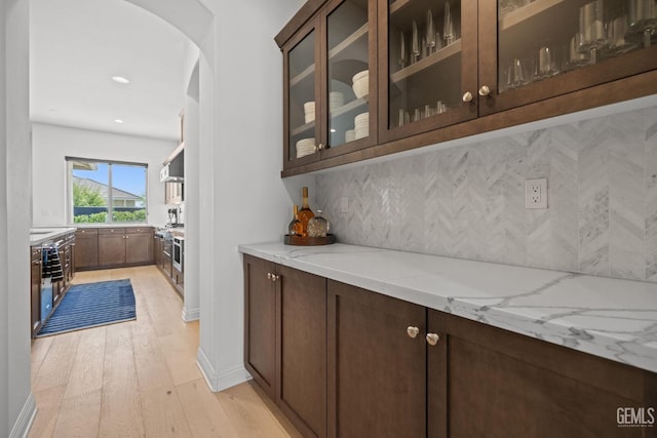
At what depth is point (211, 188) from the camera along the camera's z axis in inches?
73.8

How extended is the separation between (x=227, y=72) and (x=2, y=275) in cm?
155

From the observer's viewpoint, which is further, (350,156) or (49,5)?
(49,5)

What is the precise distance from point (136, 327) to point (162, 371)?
1.08 metres

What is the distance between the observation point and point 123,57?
11.2 feet

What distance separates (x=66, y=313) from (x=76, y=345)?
3.64ft

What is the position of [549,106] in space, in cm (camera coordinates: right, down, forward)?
(62, -32, 82)

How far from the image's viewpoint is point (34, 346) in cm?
250

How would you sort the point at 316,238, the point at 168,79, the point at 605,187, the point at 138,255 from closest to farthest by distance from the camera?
the point at 605,187
the point at 316,238
the point at 168,79
the point at 138,255

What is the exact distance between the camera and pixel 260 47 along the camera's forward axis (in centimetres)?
205

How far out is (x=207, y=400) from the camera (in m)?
1.78

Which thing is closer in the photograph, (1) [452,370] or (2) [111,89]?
(1) [452,370]

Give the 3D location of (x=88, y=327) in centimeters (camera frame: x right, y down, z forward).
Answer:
(-239, 108, 292)

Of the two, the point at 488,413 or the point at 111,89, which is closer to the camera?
the point at 488,413

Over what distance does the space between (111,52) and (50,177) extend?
4050 mm

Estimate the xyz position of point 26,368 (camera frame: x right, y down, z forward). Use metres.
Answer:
(-1.62, 0.80, 1.58)

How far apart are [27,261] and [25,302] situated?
0.22 m

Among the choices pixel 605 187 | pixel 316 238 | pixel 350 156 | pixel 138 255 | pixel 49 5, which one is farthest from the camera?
pixel 138 255

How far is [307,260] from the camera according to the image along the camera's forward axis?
134 cm

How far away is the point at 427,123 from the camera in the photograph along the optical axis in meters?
1.14

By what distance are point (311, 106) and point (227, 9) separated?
0.87 metres

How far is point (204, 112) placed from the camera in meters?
2.03

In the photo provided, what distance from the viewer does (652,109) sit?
875 mm
